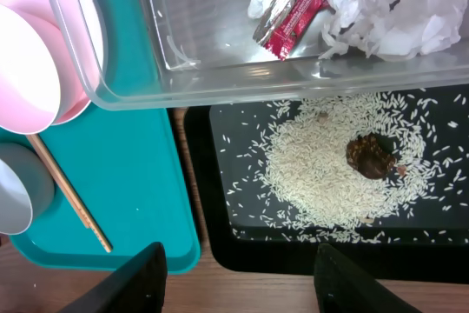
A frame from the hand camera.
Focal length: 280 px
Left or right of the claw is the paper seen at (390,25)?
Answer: Right
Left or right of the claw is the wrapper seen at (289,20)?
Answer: Right
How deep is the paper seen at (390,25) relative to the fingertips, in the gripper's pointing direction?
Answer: 0.090 m
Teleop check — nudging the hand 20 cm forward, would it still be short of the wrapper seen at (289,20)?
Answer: No
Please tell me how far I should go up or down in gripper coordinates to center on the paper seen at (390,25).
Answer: Up: 0.072 m
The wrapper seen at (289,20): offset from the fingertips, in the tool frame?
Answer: Right: 0.035 m / up: 0.076 m / forward: 0.152 m
